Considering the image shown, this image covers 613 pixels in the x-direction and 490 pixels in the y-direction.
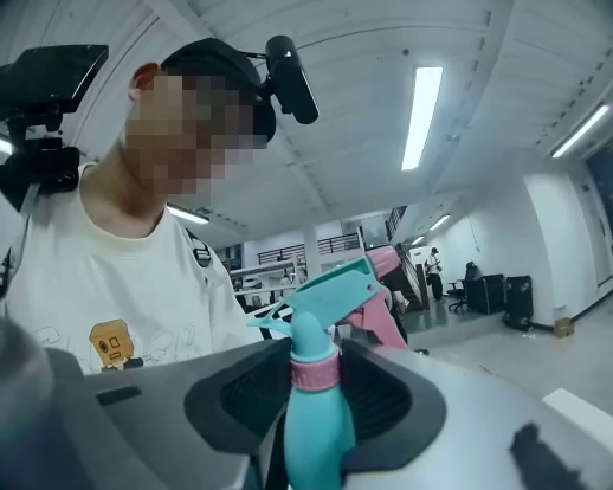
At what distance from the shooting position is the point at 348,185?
3099 millimetres

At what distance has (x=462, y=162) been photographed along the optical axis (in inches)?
94.56

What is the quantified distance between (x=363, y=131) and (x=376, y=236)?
4078 mm

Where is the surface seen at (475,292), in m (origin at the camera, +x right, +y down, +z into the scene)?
(4.023, 1.105, 3.169)

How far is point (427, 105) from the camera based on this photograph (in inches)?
44.13

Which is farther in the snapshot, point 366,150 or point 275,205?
point 275,205

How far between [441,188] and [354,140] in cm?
258.0

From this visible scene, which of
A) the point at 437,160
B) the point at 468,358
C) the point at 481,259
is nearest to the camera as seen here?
the point at 468,358

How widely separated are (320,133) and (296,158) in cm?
45.4

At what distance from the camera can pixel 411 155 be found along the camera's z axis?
1760 millimetres

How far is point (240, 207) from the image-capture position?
3.393 meters

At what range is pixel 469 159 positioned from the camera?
229.4cm

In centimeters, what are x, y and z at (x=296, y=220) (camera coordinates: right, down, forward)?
(-23.3, -56.0, 410.2)

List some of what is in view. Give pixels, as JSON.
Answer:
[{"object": "pink collar", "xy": [316, 373]}]

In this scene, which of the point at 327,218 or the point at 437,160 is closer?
the point at 437,160

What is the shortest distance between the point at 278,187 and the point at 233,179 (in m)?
0.744

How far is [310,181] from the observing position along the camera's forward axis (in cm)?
278.6

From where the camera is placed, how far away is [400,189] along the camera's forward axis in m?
3.363
